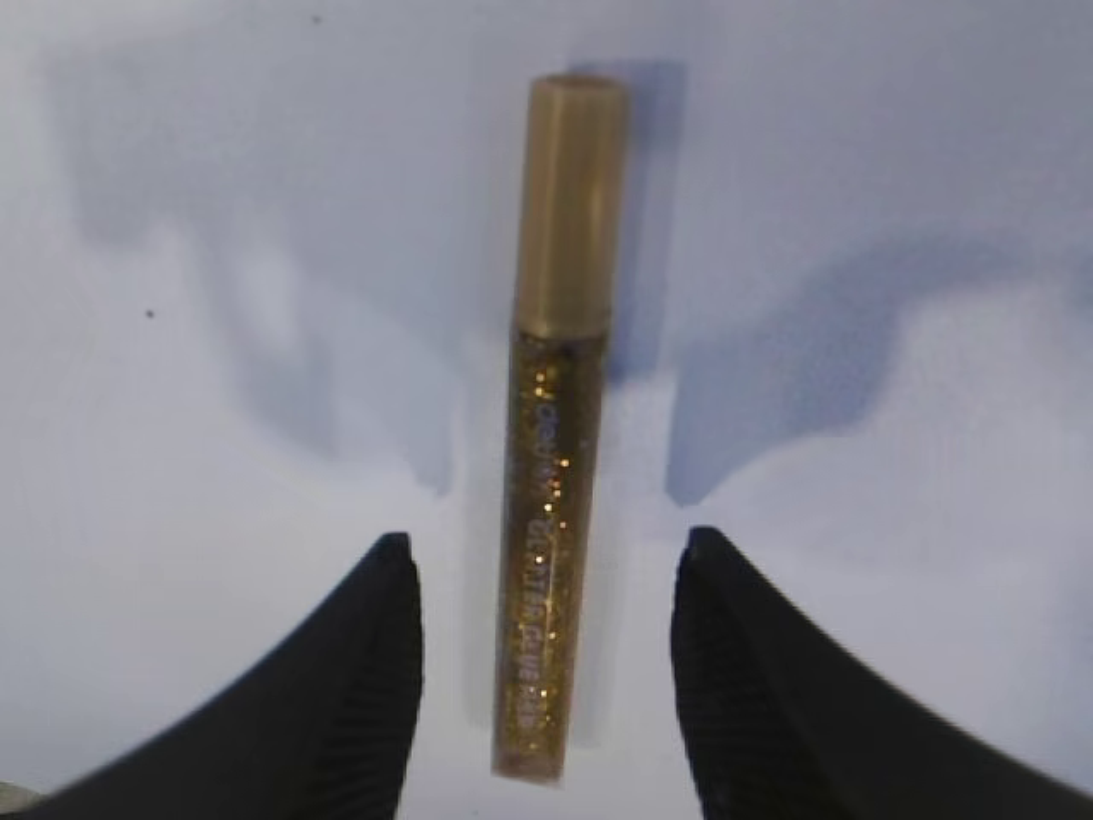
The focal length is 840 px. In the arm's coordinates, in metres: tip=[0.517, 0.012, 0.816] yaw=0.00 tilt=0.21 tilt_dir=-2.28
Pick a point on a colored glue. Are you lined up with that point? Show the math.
Colored glue: pixel (550, 429)
Going straight down, the gripper lands at: (549, 518)
Error right in the picture ≈ 0.000 m
Error up in the picture ≈ 0.016 m
Picture right, in the arm's axes = (cos(yaw), sin(yaw)) = (cos(0.00), sin(0.00)) = (1.000, 0.000)
Picture up, in the arm's axes = (-sin(yaw), cos(yaw)) = (0.000, 1.000)
Move = error right × picture right + error up × picture up = 0.000 × (1.000, 0.000) + 0.016 × (0.000, 1.000) = (0.000, 0.016) m
Goal = tip + move = (0.517, 0.012) + (0.000, 0.016) = (0.517, 0.028) m
Distance to move = √(0.000² + 0.016²) = 0.016 m
Lined up (within 0.02 m)? 0.016 < 0.02, so yes
